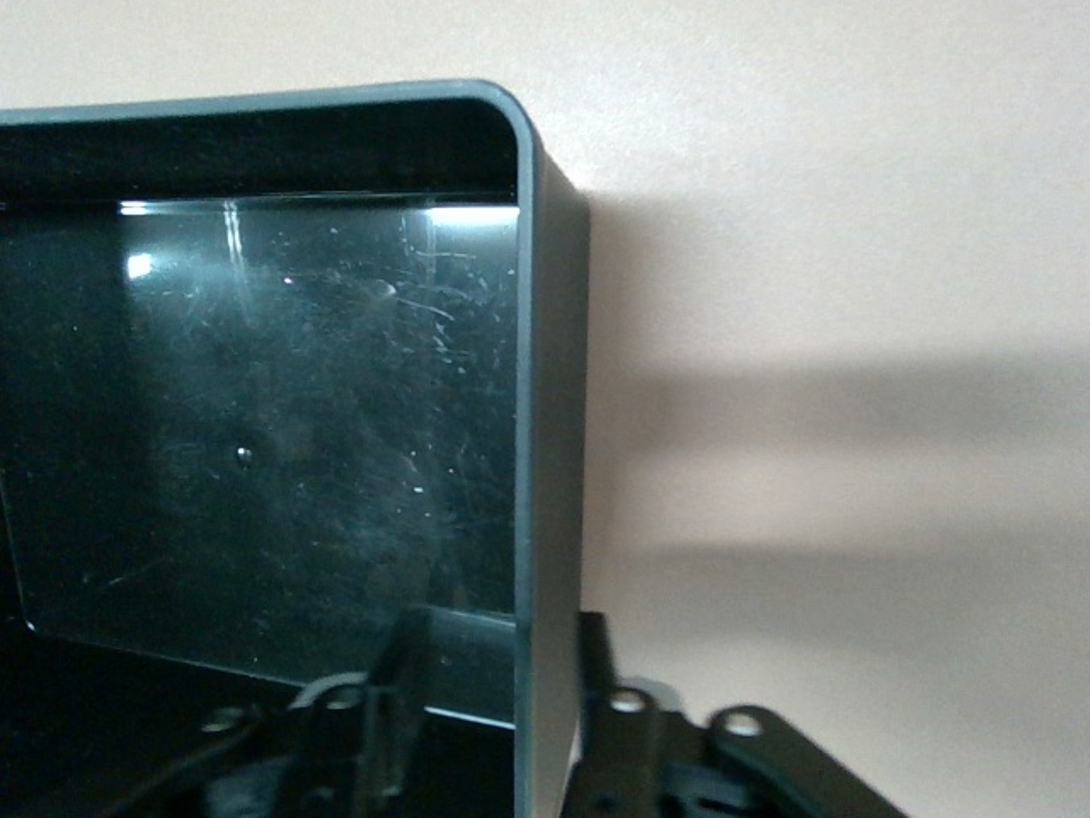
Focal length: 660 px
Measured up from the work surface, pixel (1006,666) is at 0.0cm.
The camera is 24.1cm above the work surface.
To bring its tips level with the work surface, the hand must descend 10.0cm.
